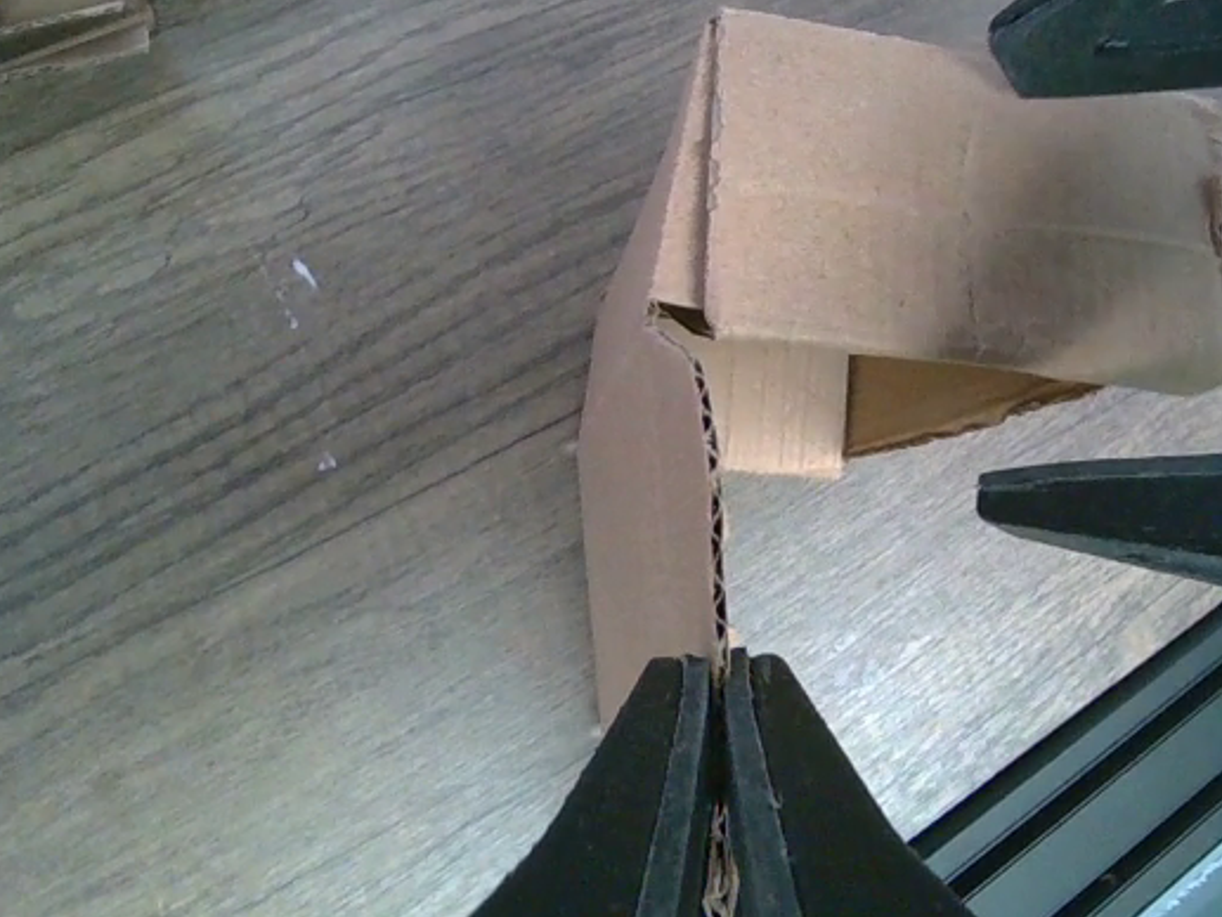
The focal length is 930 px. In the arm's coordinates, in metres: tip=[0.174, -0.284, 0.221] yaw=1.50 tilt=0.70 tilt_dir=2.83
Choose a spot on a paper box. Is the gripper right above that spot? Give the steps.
Paper box: at (882, 256)
Going straight down, the gripper lands at: (592, 637)
Offset right in the picture ≈ 0.029 m
Offset up in the picture ≈ 0.059 m
Picture right, in the arm's axes = (cos(yaw), sin(yaw)) = (cos(1.50), sin(1.50)) = (0.071, 0.997)
Picture up, in the arm's axes = (-sin(yaw), cos(yaw)) = (-0.997, 0.071)
Move = offset right * picture right + offset up * picture up = 0.029 * (0.071, 0.997) + 0.059 * (-0.997, 0.071) = (-0.057, 0.033) m
Target = tip + move = (0.174, -0.284) + (-0.057, 0.033) = (0.117, -0.251) m
Length of the move = sqrt((-0.057)^2 + 0.033^2) = 0.066 m
Lined up (within 0.02 m)? 0.066 >= 0.02, so no
